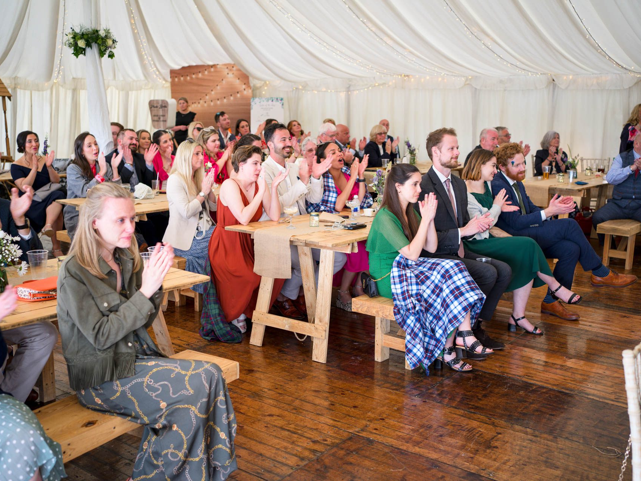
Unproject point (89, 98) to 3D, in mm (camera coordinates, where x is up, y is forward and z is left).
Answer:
(1576, 6956, 2565)

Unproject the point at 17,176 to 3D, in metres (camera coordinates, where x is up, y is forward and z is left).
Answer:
(0.64, 6.28, 3.03)

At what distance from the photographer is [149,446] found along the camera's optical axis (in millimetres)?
2345

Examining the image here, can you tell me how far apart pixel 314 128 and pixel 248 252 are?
28.6 ft

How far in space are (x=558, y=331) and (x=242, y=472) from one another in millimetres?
2729

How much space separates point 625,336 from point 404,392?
1.86 m

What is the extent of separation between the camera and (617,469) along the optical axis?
2.67m

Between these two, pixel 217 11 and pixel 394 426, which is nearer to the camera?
pixel 394 426

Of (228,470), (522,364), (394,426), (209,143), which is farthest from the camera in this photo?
(209,143)

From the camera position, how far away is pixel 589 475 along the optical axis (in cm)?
261

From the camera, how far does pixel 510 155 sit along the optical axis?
492 cm

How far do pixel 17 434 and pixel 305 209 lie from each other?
3.42 m

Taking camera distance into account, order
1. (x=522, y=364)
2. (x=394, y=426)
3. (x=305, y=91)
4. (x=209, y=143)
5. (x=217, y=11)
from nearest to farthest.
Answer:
(x=394, y=426)
(x=522, y=364)
(x=209, y=143)
(x=217, y=11)
(x=305, y=91)

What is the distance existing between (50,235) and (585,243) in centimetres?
521

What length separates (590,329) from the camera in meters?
4.49

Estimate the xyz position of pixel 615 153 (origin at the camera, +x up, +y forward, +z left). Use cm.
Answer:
(129, 935, -439)

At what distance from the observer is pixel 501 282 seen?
161 inches

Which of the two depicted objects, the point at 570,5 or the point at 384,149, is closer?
the point at 570,5

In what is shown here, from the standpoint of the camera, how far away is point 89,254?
231cm

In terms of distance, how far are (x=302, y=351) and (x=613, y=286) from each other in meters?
3.07

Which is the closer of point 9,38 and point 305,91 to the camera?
point 9,38

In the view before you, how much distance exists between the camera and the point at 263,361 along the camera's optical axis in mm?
3918

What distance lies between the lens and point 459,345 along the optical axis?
12.6ft
